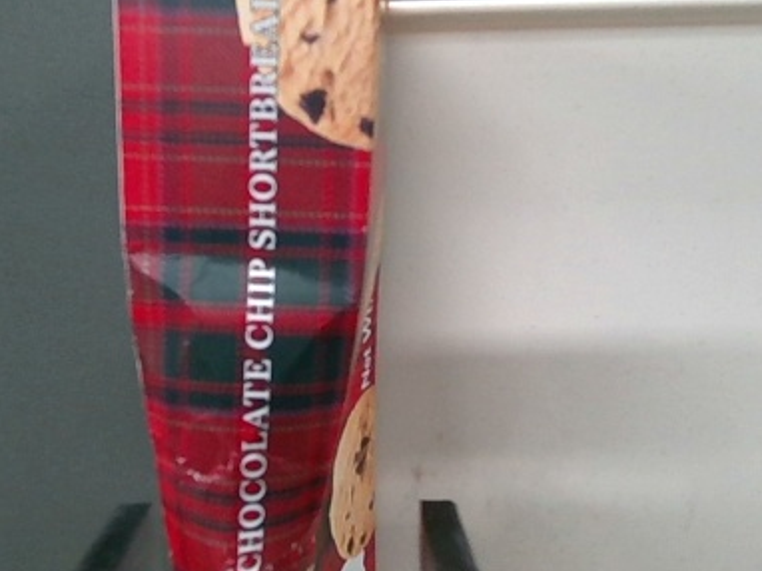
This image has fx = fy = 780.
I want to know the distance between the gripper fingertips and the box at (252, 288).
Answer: Around 66 mm to the box at (252, 288).
